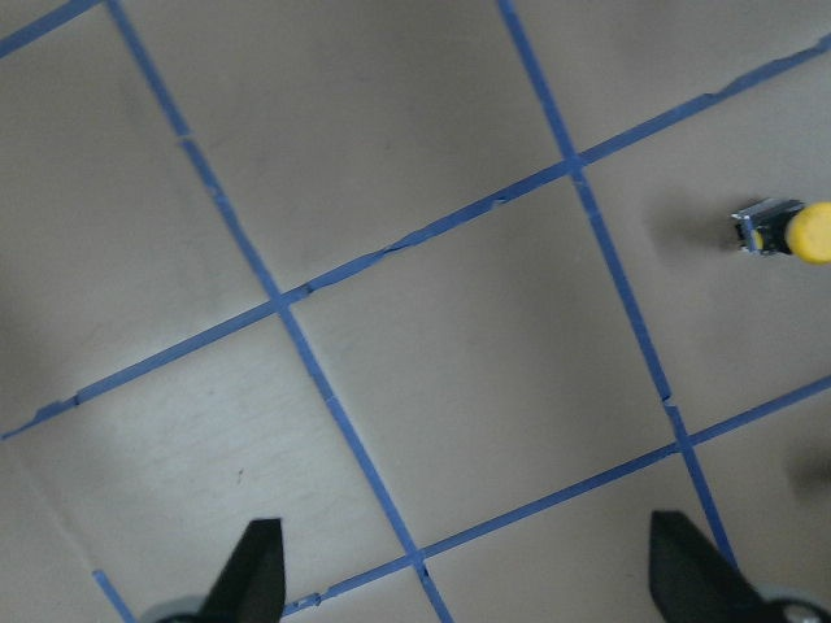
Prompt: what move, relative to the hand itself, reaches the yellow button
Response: right by 23.1 centimeters, up by 8.6 centimeters and forward by 22.6 centimeters

